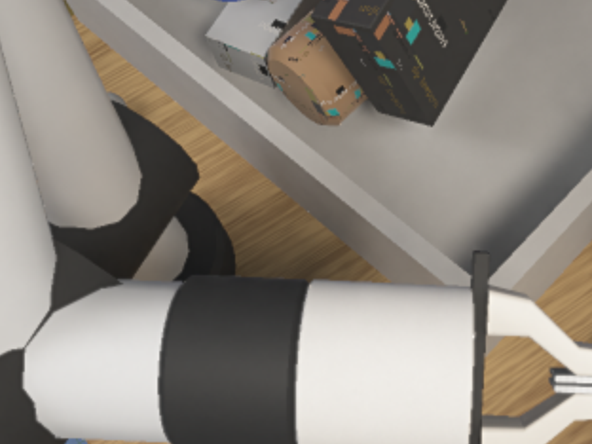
The range from the camera to the point at (x=302, y=93) is 566 mm.
The actual distance between the point at (x=302, y=93) and the point at (x=357, y=372) is close to 312 mm.
Between the point at (x=509, y=35) and the point at (x=340, y=365), the one lying at greater depth is the point at (x=509, y=35).
